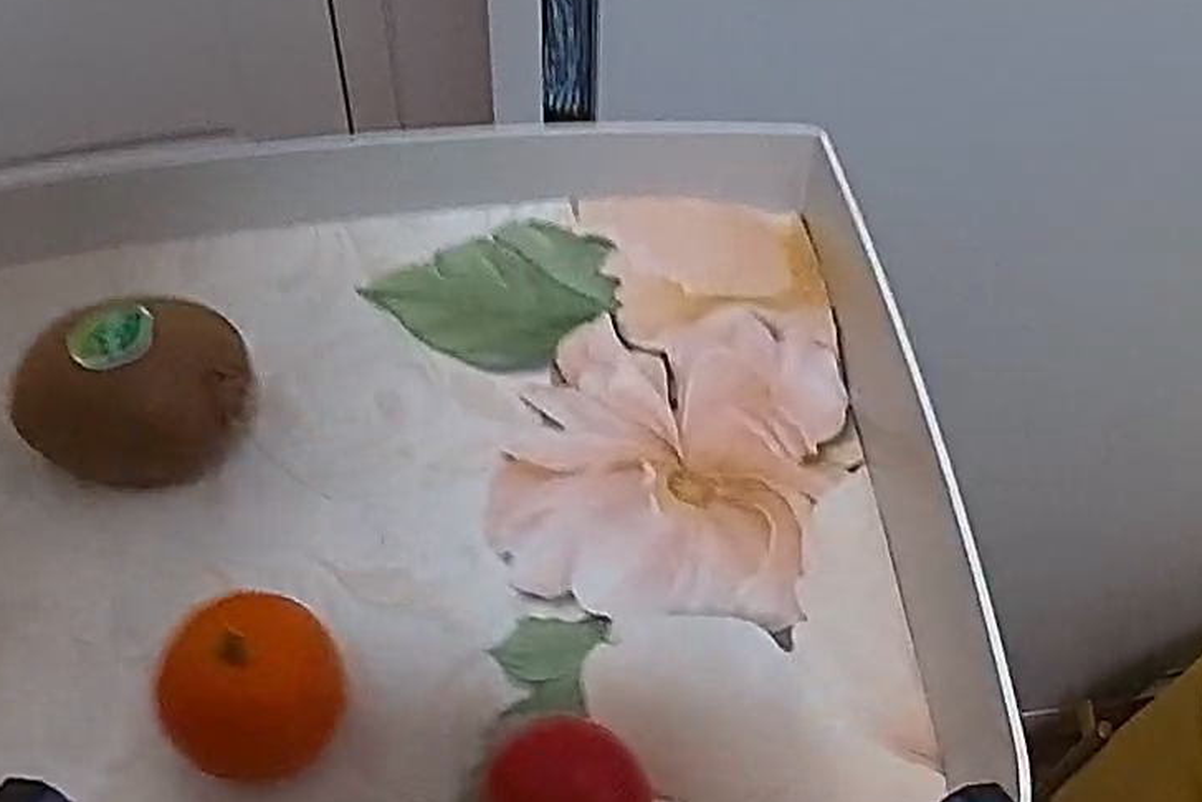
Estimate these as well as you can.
Prompt: An arm moving in from the image's right side grabs the first object it reaches horizontally. Which is it, the small orange fruit @ (248, 690) or the red tomato @ (571, 801)?
Response: the red tomato

Prompt: Suppose a robot must pull the kiwi, not push it, so it lines up with the image centre. Which side of the kiwi should the gripper hold, left or right?
Response: right

Prompt: Would the horizontal pixel coordinate of the centre be smaller than that of the kiwi?
Response: no

Prompt: To get the small orange fruit @ (248, 690) sliding away from the red tomato @ (571, 801), which side of it do I hit, right or left, camera view?
Response: right

